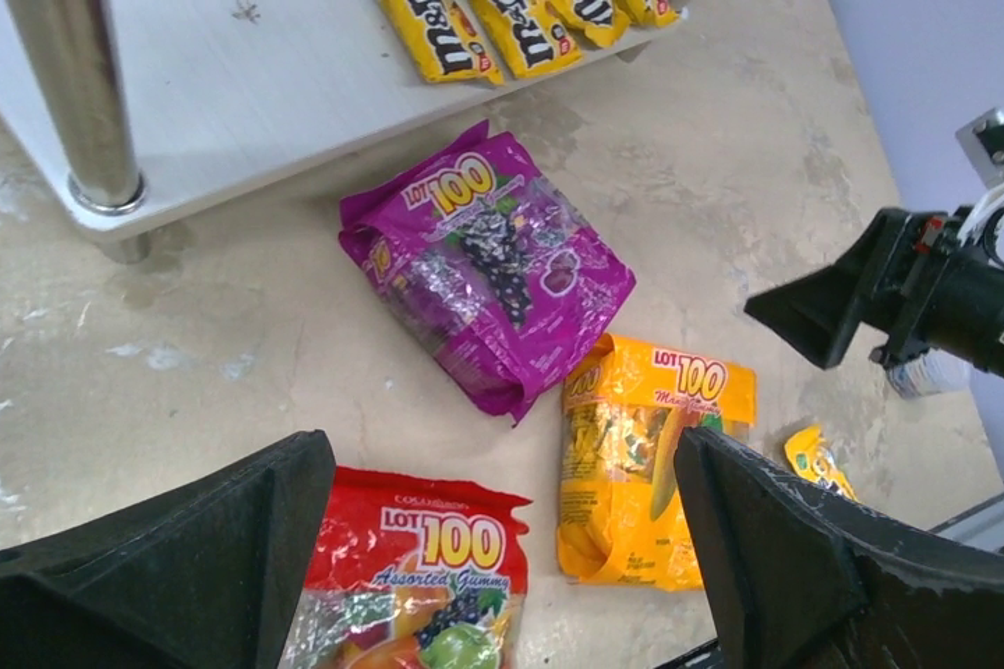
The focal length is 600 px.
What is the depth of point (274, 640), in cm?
11.5
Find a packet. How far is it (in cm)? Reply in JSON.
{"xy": [644, 390], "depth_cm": 39.2}
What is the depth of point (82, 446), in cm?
29.7
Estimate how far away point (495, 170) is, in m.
0.40
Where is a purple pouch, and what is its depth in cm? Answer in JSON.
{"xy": [492, 271], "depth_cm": 38.5}
